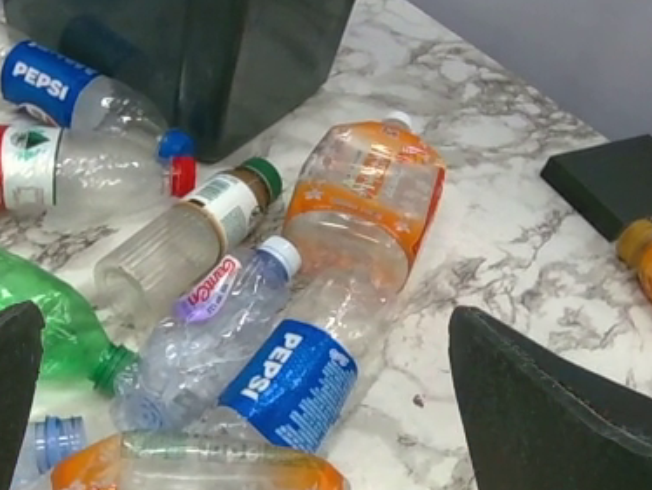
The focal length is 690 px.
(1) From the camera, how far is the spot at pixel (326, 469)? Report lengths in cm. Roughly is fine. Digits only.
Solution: 33
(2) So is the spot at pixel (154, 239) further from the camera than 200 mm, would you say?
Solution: yes
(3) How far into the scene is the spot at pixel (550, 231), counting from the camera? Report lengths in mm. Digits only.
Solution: 649
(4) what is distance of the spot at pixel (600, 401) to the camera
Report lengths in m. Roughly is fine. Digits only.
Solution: 0.09
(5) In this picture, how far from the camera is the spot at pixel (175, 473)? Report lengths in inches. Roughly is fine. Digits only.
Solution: 13
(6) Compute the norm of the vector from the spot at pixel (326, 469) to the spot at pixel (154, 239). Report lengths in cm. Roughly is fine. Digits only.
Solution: 20
